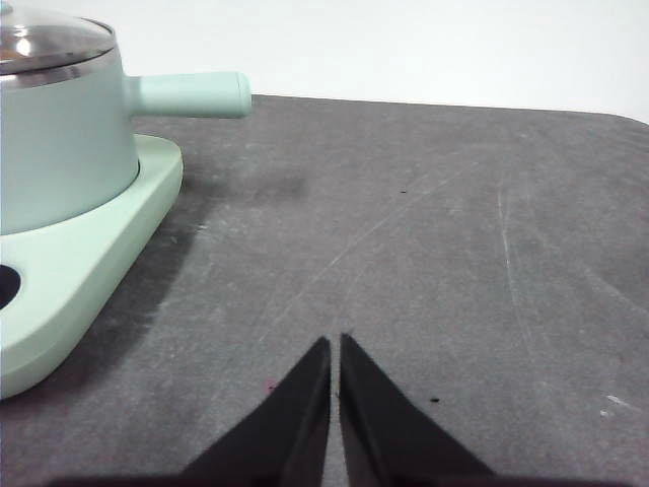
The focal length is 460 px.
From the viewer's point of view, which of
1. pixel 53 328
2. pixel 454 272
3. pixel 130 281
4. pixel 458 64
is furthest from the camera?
pixel 458 64

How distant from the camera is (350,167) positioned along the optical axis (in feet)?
1.632

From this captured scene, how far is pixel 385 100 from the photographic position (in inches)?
27.65

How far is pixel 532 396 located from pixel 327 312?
5.18 inches

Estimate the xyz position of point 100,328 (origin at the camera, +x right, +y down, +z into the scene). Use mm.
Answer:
(-142, 53, 282)

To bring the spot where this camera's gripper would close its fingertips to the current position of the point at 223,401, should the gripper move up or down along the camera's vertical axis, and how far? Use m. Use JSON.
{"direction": "down", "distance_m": 0.055}

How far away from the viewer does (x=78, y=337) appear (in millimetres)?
241

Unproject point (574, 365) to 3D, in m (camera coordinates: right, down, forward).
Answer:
(0.147, 0.075, 0.279)

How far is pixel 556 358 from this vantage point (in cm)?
28.3

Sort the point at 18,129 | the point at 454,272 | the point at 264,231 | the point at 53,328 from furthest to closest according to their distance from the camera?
the point at 264,231 > the point at 454,272 > the point at 18,129 > the point at 53,328

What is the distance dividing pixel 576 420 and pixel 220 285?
0.233 metres

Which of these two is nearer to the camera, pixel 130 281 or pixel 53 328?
pixel 53 328

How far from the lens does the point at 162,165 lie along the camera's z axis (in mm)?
349

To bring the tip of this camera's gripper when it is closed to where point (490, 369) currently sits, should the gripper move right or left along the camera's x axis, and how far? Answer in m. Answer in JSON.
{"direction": "right", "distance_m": 0.093}

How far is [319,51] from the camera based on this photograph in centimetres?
66.7

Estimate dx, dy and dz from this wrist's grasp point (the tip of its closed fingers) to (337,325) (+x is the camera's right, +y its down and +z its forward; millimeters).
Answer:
(2, 24, 173)

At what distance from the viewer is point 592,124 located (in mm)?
672

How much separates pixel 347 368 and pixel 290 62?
2.129ft

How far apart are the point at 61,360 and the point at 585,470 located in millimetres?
265

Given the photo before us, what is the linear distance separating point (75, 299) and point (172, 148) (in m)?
0.179

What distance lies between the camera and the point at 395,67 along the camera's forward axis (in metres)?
0.674

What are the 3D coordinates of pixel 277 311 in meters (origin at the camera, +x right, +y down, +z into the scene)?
(-0.037, 0.047, 0.303)

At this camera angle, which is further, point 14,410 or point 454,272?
point 454,272

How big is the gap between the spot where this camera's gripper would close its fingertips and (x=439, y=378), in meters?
0.162

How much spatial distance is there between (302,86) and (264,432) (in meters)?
0.673

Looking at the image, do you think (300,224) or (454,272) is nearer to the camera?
(454,272)

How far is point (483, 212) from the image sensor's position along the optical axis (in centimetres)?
43.1
